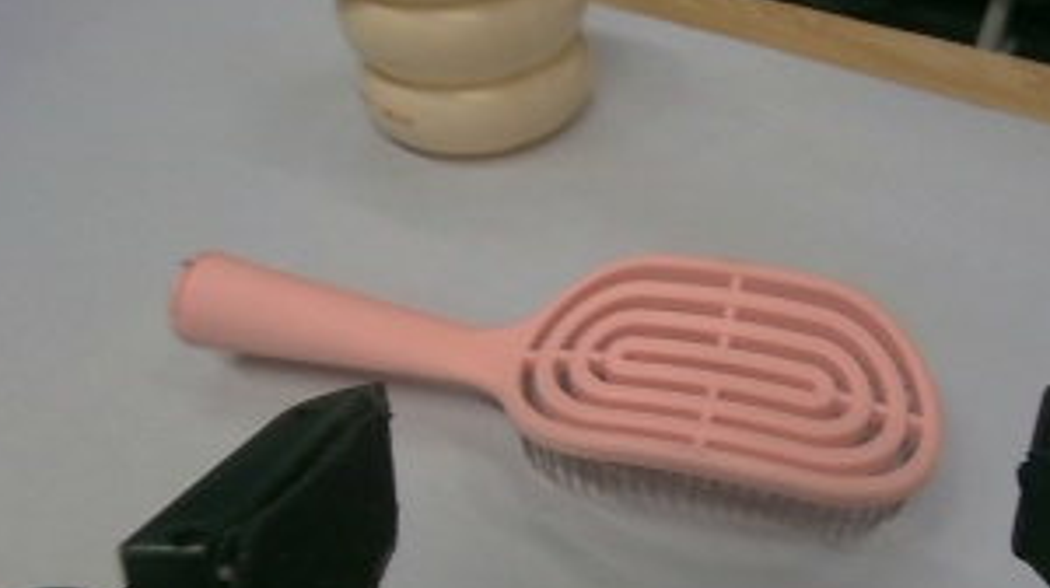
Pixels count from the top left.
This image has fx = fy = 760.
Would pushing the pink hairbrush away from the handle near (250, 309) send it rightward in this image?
yes
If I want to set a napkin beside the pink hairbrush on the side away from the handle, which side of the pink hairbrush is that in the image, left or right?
right
